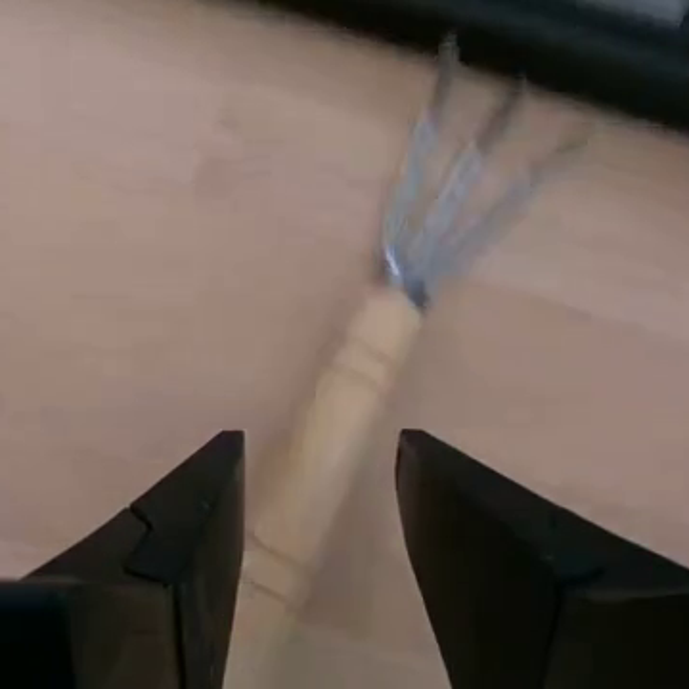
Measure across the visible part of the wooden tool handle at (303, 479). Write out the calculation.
Real size ~ 7.9 cm
Opposite edges: (258, 587), (384, 287)
Size in pixels = sqrt((384 - 258)**2 + (587 - 287)**2) = 325 px
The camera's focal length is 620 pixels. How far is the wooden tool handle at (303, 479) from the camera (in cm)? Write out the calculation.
Depth = focal length * real size / size in pixels = 620 * 7.9 / 325 = 15.1 cm
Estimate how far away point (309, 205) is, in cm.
16.6
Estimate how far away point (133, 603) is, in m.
0.047
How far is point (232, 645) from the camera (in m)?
0.134
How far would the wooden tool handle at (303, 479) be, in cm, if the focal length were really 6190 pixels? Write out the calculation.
Depth = focal length * real size / size in pixels = 6190 * 7.9 / 325 = 150.5 cm
